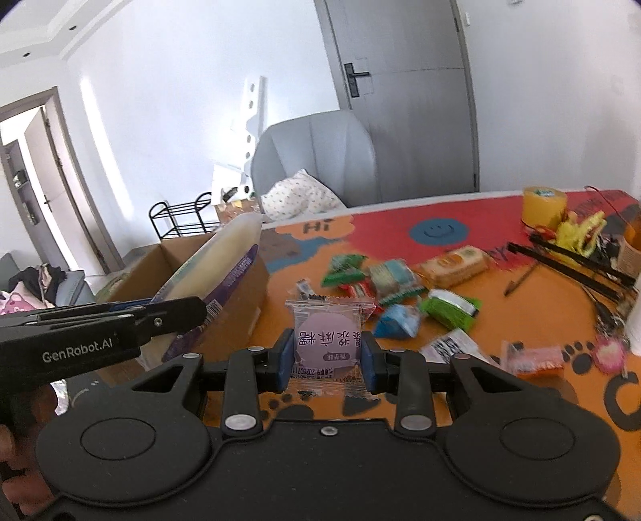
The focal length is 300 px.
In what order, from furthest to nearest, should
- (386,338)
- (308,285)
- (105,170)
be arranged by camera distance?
(105,170)
(308,285)
(386,338)

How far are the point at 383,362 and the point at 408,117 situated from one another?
195.5 cm

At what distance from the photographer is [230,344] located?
0.920 feet

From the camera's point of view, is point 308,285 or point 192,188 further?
point 192,188

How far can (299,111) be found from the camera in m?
1.778

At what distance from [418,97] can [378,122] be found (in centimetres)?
31.4

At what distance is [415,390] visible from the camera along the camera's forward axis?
2.77 inches

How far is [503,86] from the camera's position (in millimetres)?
1087

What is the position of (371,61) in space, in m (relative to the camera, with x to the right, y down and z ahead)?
(0.265, -1.262, 1.542)

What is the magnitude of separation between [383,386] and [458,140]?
6.685 feet

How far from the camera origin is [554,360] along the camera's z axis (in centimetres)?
19.4

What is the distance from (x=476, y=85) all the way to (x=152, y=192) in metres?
2.616

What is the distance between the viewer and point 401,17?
4.398 feet

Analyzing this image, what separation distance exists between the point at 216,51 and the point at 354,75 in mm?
974

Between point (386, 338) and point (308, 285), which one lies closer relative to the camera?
point (386, 338)

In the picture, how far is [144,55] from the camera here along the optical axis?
155.3cm

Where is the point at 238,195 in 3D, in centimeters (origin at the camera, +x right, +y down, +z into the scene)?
(-62.8, -47.8, 197.2)

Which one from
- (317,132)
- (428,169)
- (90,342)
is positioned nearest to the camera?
(90,342)

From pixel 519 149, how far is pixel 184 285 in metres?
1.473

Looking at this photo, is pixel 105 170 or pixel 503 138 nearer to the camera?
pixel 503 138

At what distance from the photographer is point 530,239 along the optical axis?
1.163 ft

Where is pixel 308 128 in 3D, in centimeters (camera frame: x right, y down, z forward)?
(-8.1, -52.8, 107.2)

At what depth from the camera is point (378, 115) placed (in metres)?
1.739
